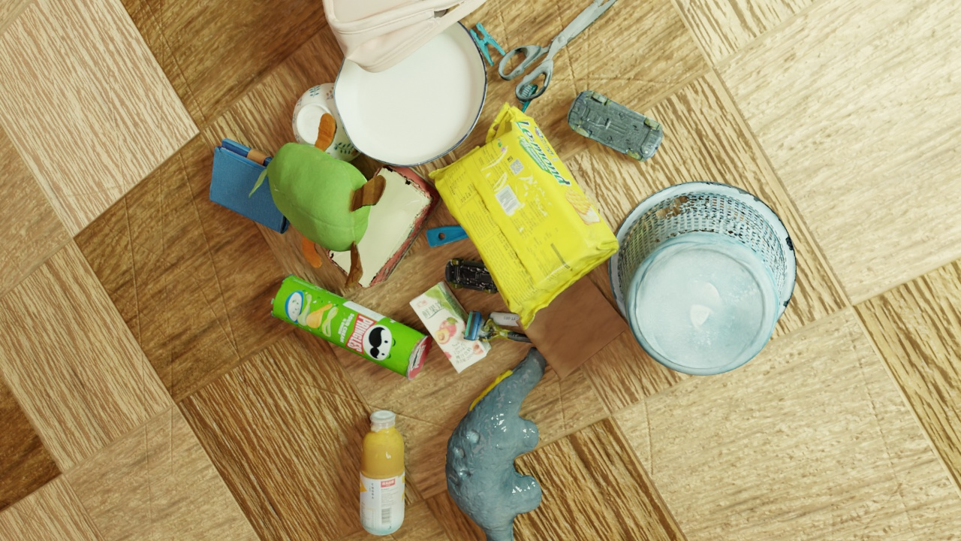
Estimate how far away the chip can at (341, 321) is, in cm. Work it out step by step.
Edges: (277, 291), (424, 360)
True span parallel to the image plane ≈ 23.9 cm
Span in pixels = √((424 - 277)² + (360 - 291)²) = 162 px
Focal length ≈ 690 px
Depth = focal length × true span / span in pixels = 690 × 23.9 / 162 = 101.8 cm
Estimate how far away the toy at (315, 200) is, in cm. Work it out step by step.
Edges: (249, 151), (359, 282)
True span parallel to the image plane ≈ 22.5 cm
Span in pixels = √((359 - 249)² + (282 - 151)²) = 171 px
Depth = focal length × true span / span in pixels = 690 × 22.5 / 171 = 90.8 cm
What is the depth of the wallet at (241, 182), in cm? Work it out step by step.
Edges: (209, 186), (289, 223)
True span parallel to the image plane ≈ 13.1 cm
Span in pixels = √((289 - 209)² + (223 - 186)²) = 88 px
Depth = focal length × true span / span in pixels = 690 × 13.1 / 88 = 102.7 cm
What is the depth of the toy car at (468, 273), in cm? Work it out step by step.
Edges: (445, 277), (496, 285)
True span parallel to the image plane ≈ 7.2 cm
Span in pixels = √((496 - 445)² + (285 - 277)²) = 52 px
Depth = focal length × true span / span in pixels = 690 × 7.2 / 52 = 95.5 cm
